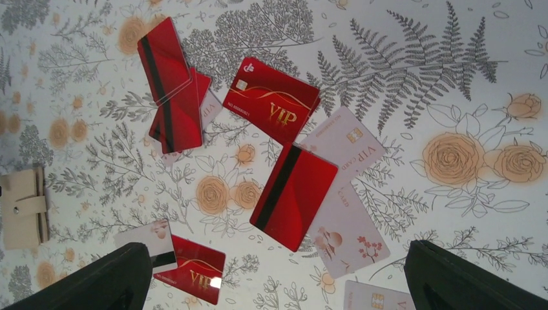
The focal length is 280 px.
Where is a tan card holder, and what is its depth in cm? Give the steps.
Location: (21, 198)
Edge pixels: (21, 171), (26, 248)
Apparent size = sqrt((26 - 21)^2 + (248 - 171)^2) = 77 px
Physical size: about 10.8 cm
Depth = focal length * physical size / apparent size = 280 * 10.8 / 77 = 39.3 cm
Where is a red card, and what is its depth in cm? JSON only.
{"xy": [196, 277], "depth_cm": 28.6}
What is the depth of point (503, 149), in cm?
19.6
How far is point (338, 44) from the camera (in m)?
0.242
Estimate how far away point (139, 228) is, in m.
0.316
